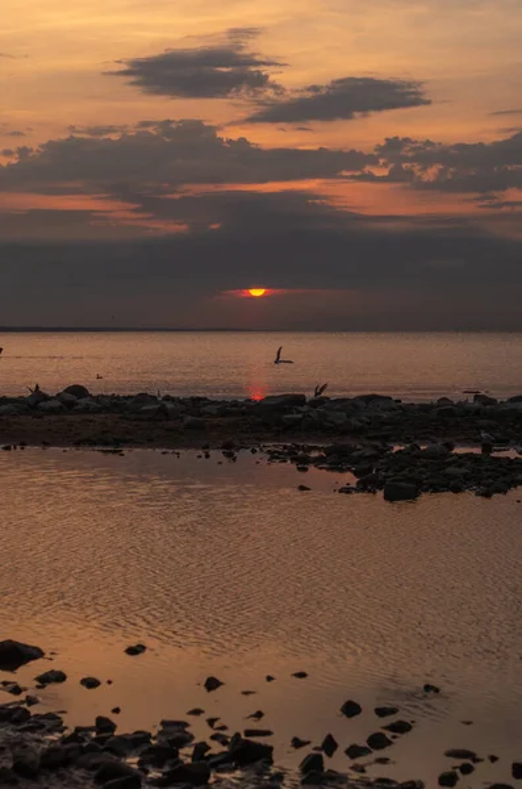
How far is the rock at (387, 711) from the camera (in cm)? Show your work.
Edges: (374, 713), (398, 710)
Real size ≈ 26.4 cm
Apparent size = √((398 - 374)² + (713 - 710)²) = 24 px
Focal length ≈ 1100 px
Depth = focal length · real size / apparent size = 1100 · 26.4 / 24 = 1210.0 cm
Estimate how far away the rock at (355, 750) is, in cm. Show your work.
Edges: (345, 754), (367, 747)
Real size ≈ 23.8 cm
Apparent size = √((367 - 345)² + (754 - 747)²) = 23 px
Depth = focal length · real size / apparent size = 1100 · 23.8 / 23 = 1138.3 cm
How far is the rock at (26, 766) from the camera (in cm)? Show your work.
Edges: (25, 750), (25, 779)
Real size ≈ 26.6 cm
Apparent size = 779 - 750 = 29 px
Depth = focal length · real size / apparent size = 1100 · 26.6 / 29 = 1009.0 cm
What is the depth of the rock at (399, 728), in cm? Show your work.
Edges: (385, 725), (411, 729)
Real size ≈ 28.5 cm
Apparent size = √((411 - 385)² + (729 - 725)²) = 26 px
Depth = focal length · real size / apparent size = 1100 · 28.5 / 26 = 1205.8 cm
